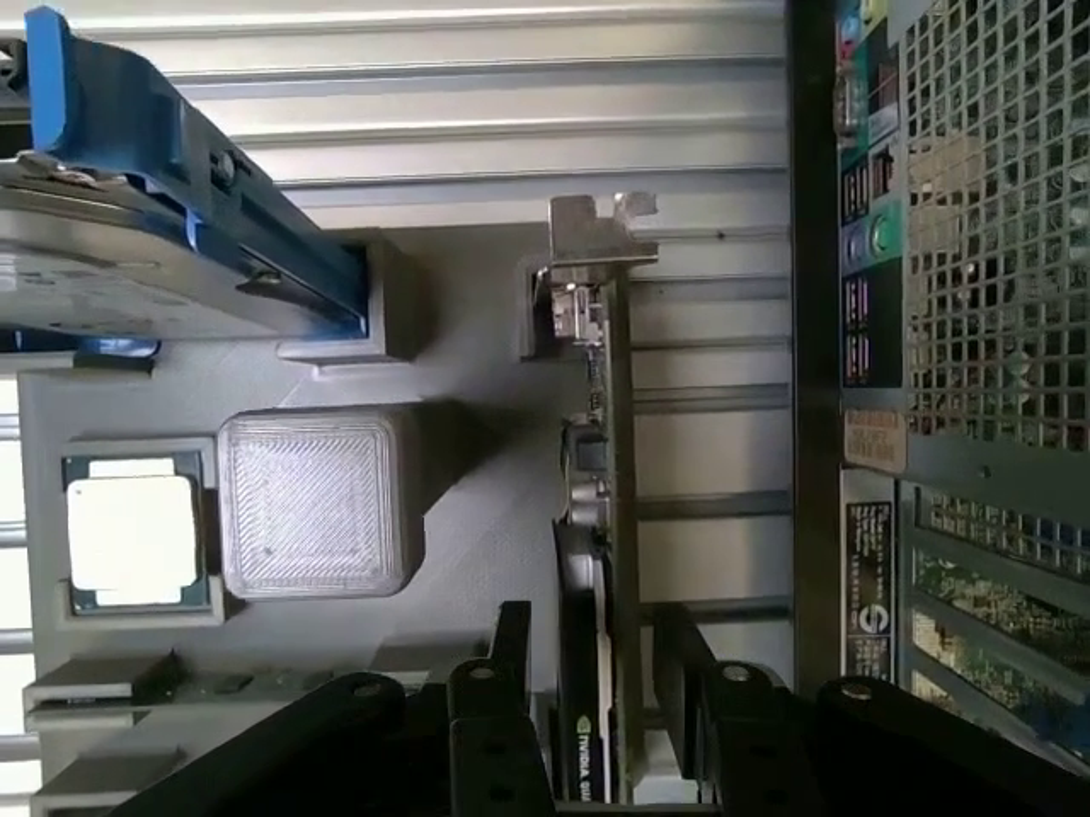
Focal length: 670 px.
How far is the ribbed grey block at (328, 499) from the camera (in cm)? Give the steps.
Physical size ≈ 2.8 cm
Opposite edges: (325, 407), (332, 598)
Apparent size = √((332 - 325)² + (598 - 407)²) = 191 px
Distance = focal length · physical size / apparent size = 670 · 2.8 / 191 = 9.8 cm
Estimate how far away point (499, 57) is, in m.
0.240
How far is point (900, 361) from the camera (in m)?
0.191
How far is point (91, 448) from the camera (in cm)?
23.0
